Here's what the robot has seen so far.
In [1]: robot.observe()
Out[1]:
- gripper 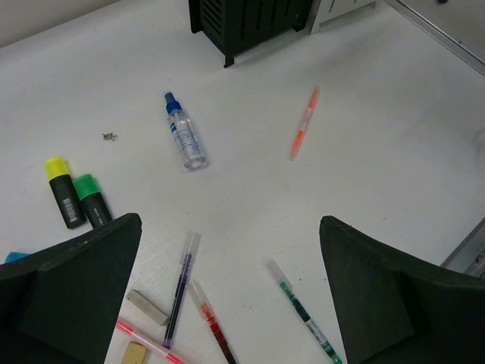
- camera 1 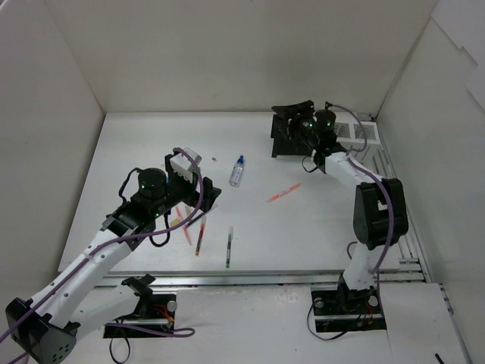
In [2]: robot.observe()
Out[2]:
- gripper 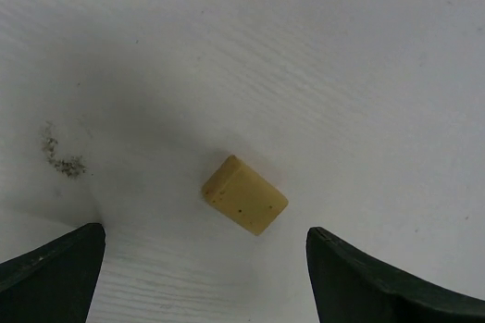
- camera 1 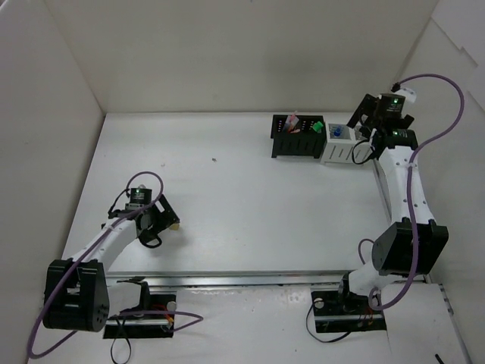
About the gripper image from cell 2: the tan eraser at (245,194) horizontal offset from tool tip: 0.017 m right
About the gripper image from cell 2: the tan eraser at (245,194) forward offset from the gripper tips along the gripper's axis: 0.012 m
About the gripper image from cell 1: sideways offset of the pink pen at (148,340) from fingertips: 0.097 m left
